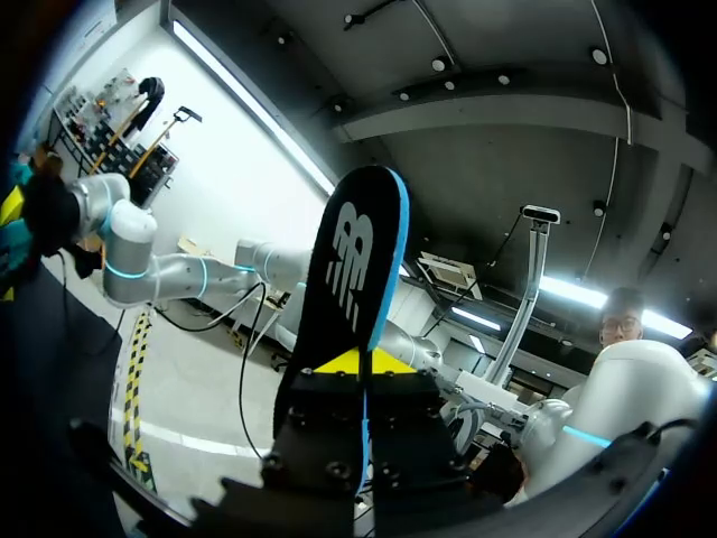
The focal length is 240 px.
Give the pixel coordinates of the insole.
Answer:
[354, 263]

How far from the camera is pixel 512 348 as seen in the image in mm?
532

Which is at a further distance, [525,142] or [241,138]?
[241,138]

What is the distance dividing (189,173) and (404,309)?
449.5cm

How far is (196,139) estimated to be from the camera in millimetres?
2035

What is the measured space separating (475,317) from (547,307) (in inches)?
76.44

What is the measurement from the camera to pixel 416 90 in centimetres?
180.2

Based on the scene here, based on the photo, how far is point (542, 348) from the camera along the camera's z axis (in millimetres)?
4116

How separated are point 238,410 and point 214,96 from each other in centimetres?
350.1

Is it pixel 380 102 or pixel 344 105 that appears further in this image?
pixel 344 105

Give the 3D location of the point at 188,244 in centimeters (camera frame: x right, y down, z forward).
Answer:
(-199.5, -21.7, 215.3)

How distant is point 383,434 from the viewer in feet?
0.200

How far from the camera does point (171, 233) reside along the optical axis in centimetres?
212.4

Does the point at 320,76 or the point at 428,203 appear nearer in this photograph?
the point at 320,76

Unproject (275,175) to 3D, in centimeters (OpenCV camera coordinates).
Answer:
(-120.0, -120.0, 289.1)

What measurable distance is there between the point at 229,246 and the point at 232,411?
2.031 meters

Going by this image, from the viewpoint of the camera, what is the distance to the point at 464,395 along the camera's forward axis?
0.452m

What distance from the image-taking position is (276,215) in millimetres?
3047
